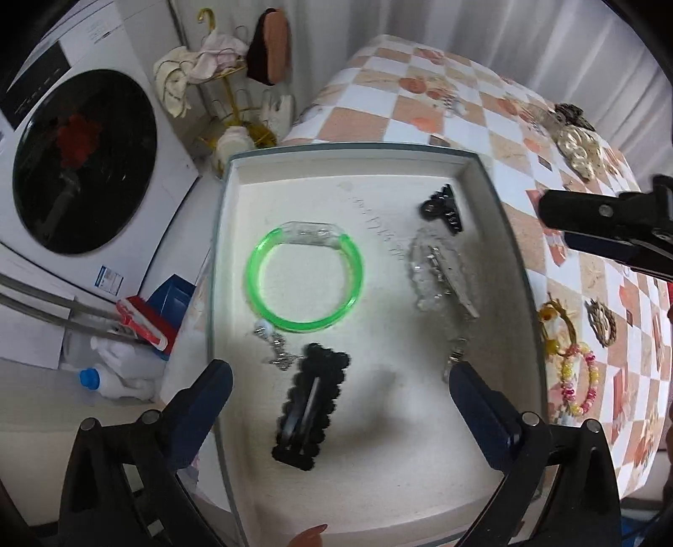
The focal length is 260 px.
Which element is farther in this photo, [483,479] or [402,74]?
[402,74]

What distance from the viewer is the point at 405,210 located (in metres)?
0.196

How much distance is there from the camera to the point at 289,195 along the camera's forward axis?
19.8cm

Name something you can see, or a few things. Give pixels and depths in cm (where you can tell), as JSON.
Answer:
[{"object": "checkered tablecloth", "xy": [442, 96], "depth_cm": 26.9}, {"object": "bead bracelet", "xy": [581, 383]}, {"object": "small silver charm", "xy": [274, 349], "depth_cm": 16.1}, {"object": "yellow bracelet", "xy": [555, 323]}, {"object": "black scalloped hair clip", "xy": [311, 405], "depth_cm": 14.8}, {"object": "woven ring", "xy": [603, 322]}]

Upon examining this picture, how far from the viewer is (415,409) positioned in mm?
152

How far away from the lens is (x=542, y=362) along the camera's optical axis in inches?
5.23

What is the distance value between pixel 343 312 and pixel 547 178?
1.044 feet

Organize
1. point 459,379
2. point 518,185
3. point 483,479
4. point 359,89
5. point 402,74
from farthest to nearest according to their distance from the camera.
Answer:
point 402,74, point 359,89, point 518,185, point 483,479, point 459,379

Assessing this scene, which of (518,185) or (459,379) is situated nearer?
(459,379)

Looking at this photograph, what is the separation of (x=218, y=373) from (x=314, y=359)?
71 millimetres

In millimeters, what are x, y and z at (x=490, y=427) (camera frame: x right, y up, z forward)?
(50, -47, 67)

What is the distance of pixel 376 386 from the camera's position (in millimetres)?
156

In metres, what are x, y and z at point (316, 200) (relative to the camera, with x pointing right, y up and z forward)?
(-0.018, 0.068, 0.196)

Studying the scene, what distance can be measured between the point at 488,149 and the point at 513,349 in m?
0.227

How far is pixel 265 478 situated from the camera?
135 mm

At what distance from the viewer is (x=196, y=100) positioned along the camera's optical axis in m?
0.830

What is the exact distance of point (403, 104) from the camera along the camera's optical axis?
0.252 m

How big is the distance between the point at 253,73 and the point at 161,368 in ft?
3.038
